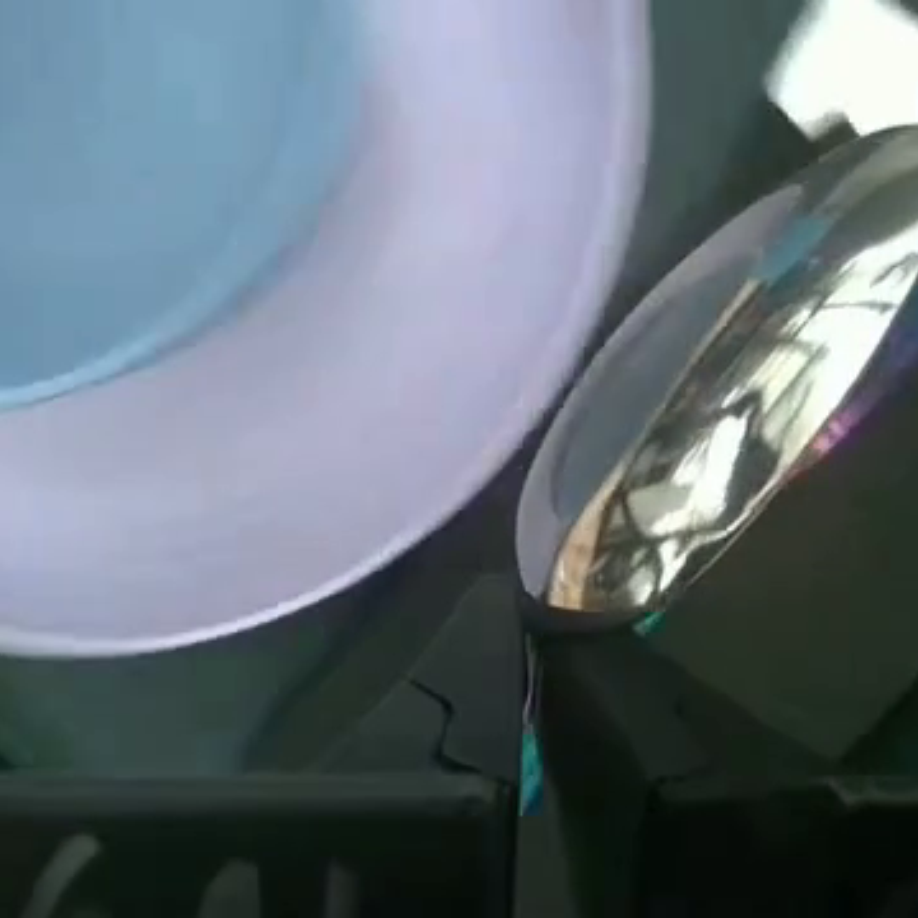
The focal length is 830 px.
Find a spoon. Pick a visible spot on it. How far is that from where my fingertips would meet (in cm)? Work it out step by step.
Where the fingertips would meet: pixel (524, 607), depth ≈ 10.9 cm
Spoon: pixel (715, 383), depth ≈ 8.1 cm
Forward = object depth - fingertip depth = 8.1 - 10.9 = -2.8 cm
Right of the fingertips ≈ 1.6 cm
Down from the fingertips ≈ -2.7 cm
Distance = √(forward² + right² + down²) = √((-2.8)² + 1.6² + (-2.7)²) = 4.2 cm
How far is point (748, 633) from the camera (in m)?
0.21
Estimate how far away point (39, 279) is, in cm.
19.3
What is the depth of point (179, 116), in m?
0.19
